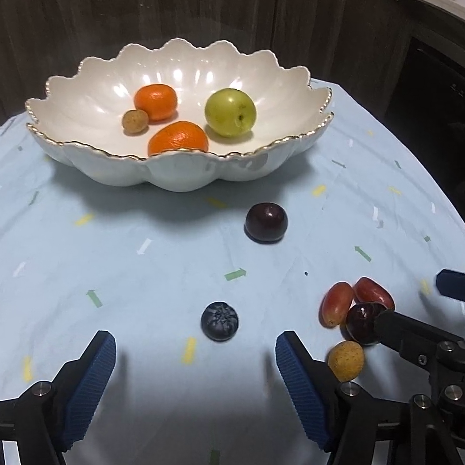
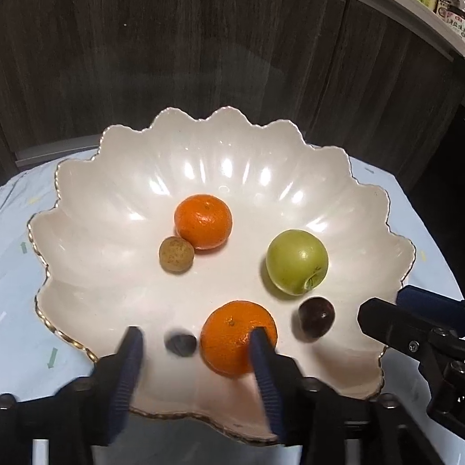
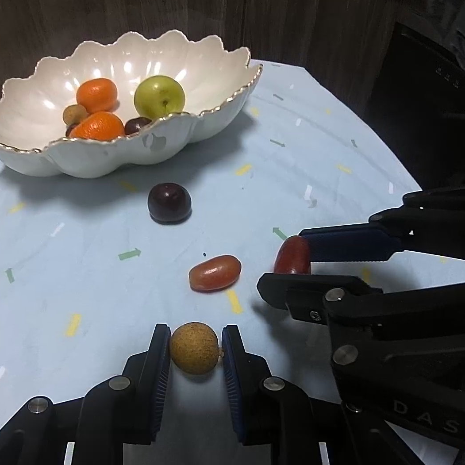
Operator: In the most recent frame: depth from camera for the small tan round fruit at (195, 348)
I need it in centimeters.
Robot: It's about 10.5 centimetres away.
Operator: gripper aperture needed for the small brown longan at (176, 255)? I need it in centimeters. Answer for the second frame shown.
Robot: I'd say 2.7 centimetres.
